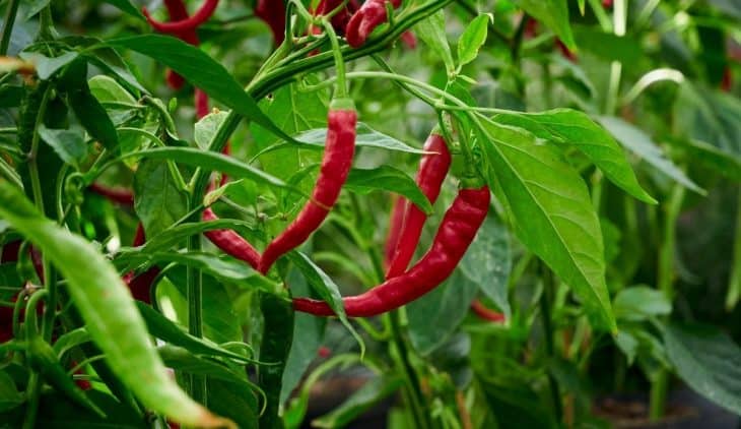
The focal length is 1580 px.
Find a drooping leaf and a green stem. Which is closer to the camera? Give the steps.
Drooping leaf: pixel (550, 211), depth ≈ 77.7 cm
Green stem: pixel (667, 290), depth ≈ 151.7 cm
Compare the depths: 77.7 < 151.7
Answer: drooping leaf
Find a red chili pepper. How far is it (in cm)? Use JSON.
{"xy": [425, 267], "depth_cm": 76.8}
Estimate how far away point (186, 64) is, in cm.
71.1
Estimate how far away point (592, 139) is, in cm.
77.4
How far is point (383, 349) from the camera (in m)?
1.279
